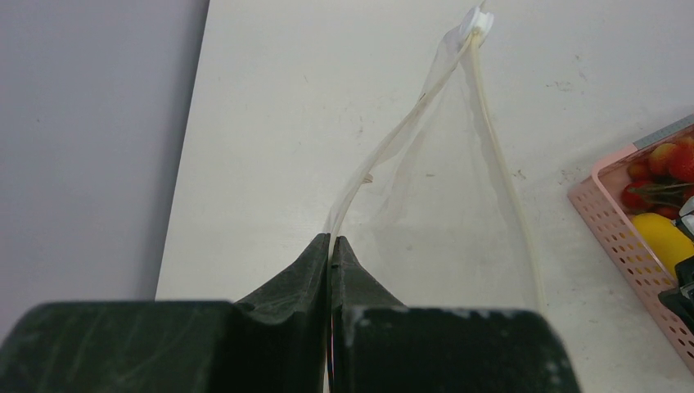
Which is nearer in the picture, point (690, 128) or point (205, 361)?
point (205, 361)

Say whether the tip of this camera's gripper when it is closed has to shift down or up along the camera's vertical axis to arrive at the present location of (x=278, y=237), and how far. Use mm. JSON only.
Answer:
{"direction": "down", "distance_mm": 36}

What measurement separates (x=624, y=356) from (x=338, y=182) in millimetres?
427

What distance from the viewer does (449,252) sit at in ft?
1.549

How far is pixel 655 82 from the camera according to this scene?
514 millimetres

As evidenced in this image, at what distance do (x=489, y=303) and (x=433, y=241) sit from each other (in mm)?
108

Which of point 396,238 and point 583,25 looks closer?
point 396,238

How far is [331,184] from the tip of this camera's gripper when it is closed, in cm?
38.4

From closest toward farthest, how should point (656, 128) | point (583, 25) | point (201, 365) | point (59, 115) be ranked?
point (201, 365), point (59, 115), point (656, 128), point (583, 25)

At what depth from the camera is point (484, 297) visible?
460 millimetres

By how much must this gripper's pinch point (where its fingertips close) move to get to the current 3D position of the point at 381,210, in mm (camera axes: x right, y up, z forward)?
(58, 3, 356)

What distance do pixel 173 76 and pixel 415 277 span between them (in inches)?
19.90

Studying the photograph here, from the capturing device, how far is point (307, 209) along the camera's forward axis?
0.525m

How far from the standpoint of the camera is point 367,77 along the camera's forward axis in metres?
0.571

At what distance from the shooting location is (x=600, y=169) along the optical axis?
0.430 meters

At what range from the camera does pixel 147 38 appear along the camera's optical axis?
0.523 meters

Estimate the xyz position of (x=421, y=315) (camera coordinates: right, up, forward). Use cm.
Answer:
(0.7, -1.1, 3.3)

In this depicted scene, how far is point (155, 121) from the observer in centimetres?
54.8

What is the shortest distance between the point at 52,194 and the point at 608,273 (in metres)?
0.675

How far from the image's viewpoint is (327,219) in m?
0.519

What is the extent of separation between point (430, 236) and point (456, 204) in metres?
0.061

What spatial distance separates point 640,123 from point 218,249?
63.8cm

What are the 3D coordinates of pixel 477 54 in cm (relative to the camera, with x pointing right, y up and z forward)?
(20.8, 22.9, 55.1)

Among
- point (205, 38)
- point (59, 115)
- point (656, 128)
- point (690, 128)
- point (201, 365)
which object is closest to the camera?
point (201, 365)

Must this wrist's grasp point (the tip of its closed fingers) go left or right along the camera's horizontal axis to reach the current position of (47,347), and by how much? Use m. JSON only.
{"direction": "left", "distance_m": 0.021}

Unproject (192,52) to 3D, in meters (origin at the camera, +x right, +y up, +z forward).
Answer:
(-0.272, 0.265, 0.628)

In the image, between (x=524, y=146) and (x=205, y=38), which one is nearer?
(x=524, y=146)
